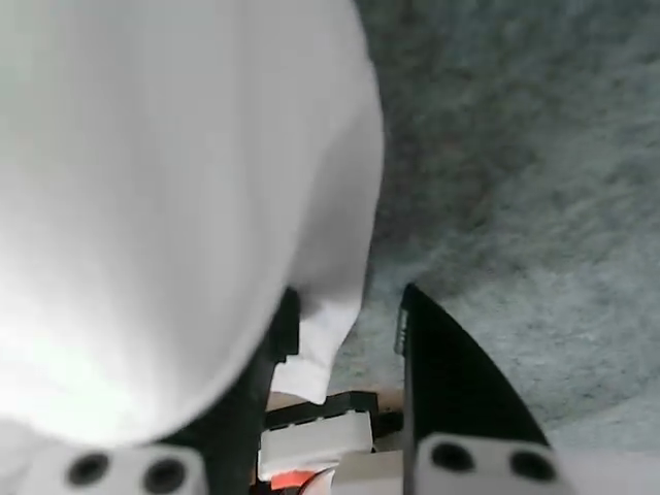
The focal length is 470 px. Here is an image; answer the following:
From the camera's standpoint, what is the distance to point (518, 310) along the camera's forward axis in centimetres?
13.4

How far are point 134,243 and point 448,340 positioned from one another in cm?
6.9

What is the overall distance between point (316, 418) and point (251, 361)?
0.112 metres

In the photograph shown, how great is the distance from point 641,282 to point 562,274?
2.3 cm

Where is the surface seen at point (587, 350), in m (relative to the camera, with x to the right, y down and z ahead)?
(0.090, 0.037, 0.161)

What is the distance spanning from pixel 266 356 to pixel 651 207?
0.294 feet

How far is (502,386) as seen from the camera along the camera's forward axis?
91 millimetres

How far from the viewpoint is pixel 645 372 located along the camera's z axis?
18.1 cm

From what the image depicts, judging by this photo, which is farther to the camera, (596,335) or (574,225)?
(596,335)

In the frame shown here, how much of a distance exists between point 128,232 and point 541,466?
81 mm

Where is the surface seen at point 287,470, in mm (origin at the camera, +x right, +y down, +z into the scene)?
(-17, 104, 214)

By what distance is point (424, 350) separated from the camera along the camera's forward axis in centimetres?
10.2

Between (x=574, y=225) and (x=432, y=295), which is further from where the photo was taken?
(x=432, y=295)

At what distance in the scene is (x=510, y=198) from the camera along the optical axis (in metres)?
0.094

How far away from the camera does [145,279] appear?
95 millimetres

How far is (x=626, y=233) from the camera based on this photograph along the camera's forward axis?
0.104m

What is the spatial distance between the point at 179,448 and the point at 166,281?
33 millimetres

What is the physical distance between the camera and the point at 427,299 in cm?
12.2

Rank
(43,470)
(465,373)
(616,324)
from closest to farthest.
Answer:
(43,470), (465,373), (616,324)

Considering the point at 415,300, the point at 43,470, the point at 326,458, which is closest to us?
the point at 43,470

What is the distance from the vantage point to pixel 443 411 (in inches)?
3.37

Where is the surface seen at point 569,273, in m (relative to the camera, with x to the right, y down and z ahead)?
(0.062, 0.008, 0.118)

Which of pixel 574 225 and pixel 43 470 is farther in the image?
pixel 574 225
